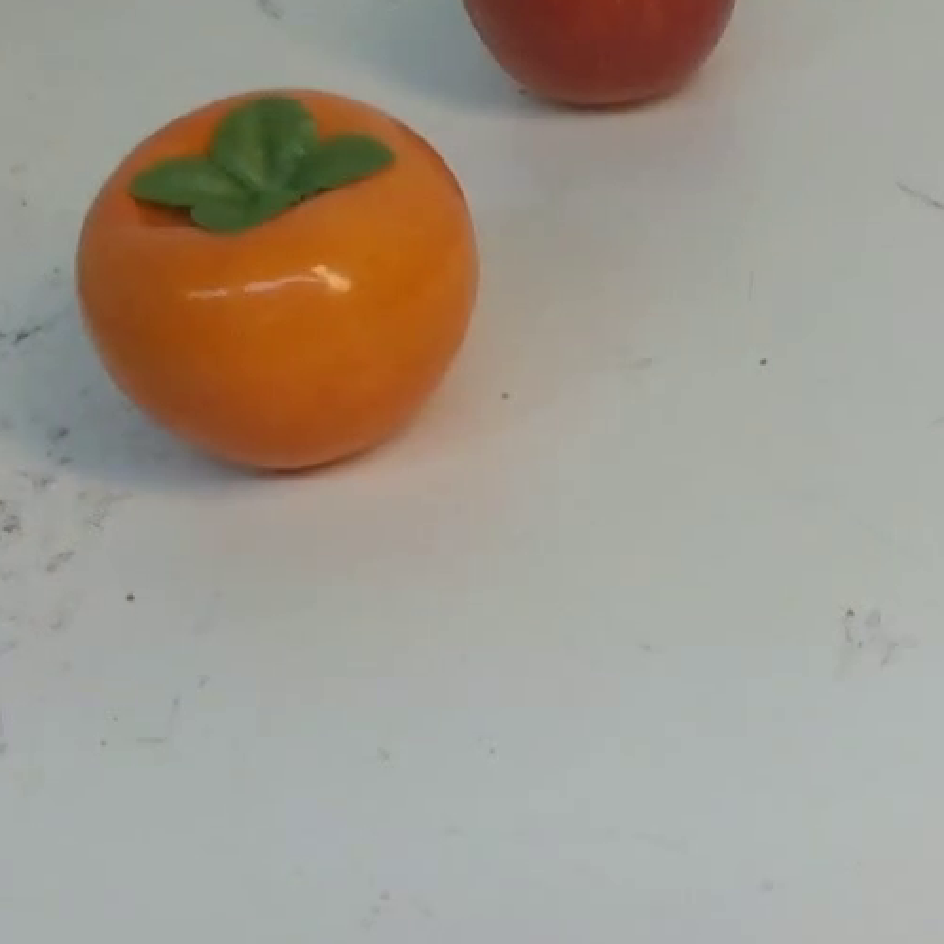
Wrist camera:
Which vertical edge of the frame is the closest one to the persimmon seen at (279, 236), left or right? Left.
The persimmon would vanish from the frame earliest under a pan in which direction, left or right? Right.
